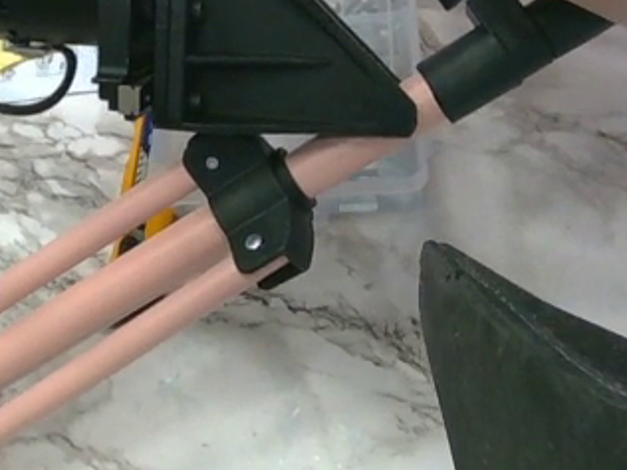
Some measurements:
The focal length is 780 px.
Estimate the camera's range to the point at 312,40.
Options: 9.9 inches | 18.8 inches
9.9 inches
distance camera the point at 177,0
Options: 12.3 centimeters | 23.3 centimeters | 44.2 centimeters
23.3 centimeters
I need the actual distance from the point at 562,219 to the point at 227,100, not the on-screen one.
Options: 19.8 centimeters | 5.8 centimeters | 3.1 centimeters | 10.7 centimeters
19.8 centimeters
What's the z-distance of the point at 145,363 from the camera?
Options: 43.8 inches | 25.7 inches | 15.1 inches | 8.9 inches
15.1 inches
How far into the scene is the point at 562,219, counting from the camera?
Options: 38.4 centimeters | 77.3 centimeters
38.4 centimeters
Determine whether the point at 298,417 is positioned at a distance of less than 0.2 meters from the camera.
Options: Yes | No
No
